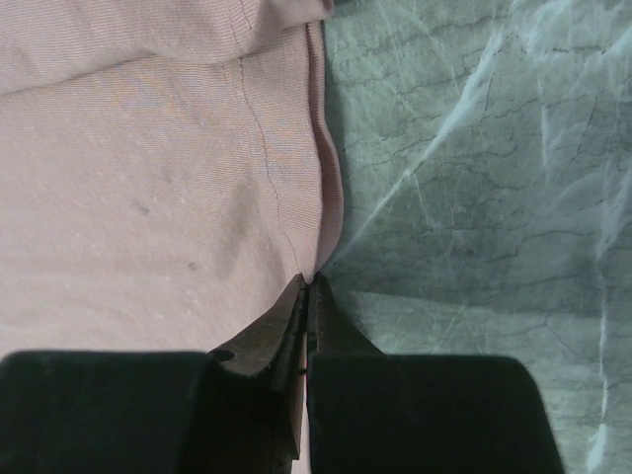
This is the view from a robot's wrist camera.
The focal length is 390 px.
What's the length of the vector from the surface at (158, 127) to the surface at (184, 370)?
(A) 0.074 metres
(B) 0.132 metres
B

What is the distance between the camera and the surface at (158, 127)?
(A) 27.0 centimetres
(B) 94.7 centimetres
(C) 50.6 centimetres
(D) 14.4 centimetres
D

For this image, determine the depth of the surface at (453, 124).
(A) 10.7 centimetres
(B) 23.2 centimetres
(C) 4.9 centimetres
A

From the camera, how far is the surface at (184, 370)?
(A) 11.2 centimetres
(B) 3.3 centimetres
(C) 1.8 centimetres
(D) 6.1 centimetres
B

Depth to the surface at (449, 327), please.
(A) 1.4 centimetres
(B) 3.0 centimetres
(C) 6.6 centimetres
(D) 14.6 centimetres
D

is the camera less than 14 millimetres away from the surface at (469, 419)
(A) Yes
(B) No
B

